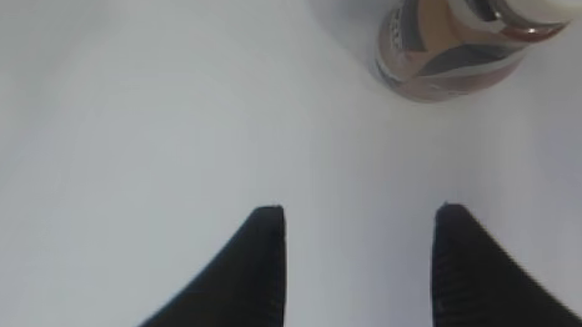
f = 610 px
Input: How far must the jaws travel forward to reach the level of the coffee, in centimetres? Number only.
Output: 11.4
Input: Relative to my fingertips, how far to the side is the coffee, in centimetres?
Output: 4.2 right
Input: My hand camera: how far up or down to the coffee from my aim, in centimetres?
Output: 1.3 up
